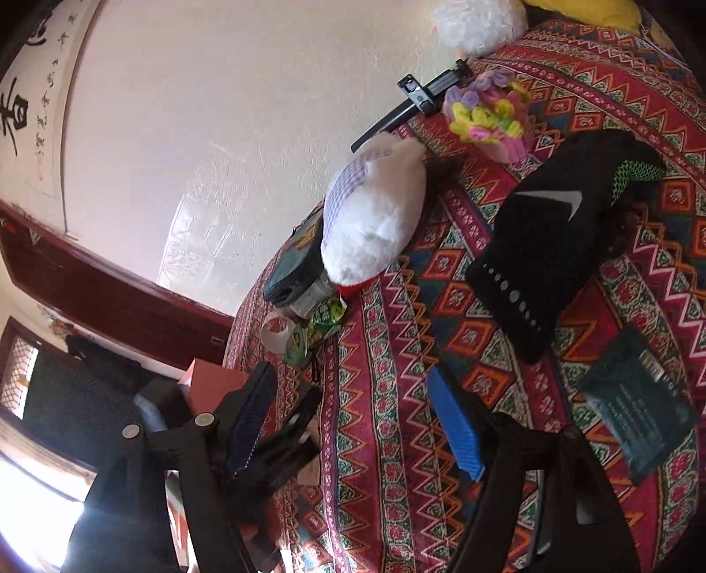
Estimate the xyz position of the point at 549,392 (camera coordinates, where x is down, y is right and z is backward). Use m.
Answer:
(0.060, 0.119, -0.119)

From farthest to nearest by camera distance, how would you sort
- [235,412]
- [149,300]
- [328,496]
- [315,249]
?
[149,300] → [315,249] → [328,496] → [235,412]

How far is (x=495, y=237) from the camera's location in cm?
16.8

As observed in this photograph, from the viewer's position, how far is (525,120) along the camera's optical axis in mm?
151

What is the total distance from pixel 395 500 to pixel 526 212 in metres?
0.230

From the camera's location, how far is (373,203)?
199 millimetres

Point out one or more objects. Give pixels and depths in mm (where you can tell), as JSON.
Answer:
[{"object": "black stick", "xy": [411, 106], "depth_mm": 358}, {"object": "dark green packet", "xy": [640, 406]}, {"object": "black swoosh-marked garment", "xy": [552, 247], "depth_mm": 121}]

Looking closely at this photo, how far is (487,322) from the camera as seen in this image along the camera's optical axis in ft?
0.568

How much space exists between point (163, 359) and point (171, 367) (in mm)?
216

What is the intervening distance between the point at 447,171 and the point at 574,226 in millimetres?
186

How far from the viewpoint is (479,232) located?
0.206 m

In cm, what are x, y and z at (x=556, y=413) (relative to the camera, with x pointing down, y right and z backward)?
(7.1, 12.0, -11.0)

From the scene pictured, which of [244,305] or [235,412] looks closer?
[235,412]

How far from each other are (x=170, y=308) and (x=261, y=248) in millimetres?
1287

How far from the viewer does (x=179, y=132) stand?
45.4cm

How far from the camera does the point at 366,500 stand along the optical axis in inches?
7.13

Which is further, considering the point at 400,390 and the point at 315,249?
the point at 315,249

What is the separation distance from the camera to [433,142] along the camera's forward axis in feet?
0.998
